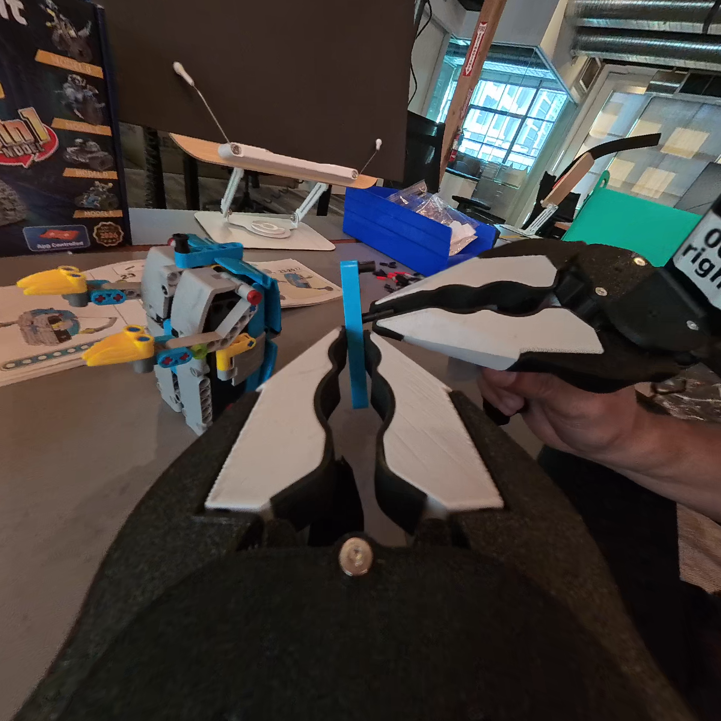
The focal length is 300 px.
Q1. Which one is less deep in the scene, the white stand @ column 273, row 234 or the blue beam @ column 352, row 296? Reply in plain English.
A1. Looks like the blue beam.

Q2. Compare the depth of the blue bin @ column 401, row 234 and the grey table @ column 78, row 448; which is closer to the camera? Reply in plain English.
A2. It's the grey table.

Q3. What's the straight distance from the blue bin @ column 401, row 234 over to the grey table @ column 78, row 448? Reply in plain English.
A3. That's roughly 58 cm.

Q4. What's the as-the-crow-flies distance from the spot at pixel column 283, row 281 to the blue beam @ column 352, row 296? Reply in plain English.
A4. Estimated: 31 cm.

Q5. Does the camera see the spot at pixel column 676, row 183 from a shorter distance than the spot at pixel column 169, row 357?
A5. Nope.

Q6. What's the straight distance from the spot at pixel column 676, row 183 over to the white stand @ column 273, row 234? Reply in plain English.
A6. Approximately 738 cm.

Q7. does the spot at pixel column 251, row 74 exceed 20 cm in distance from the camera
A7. Yep.

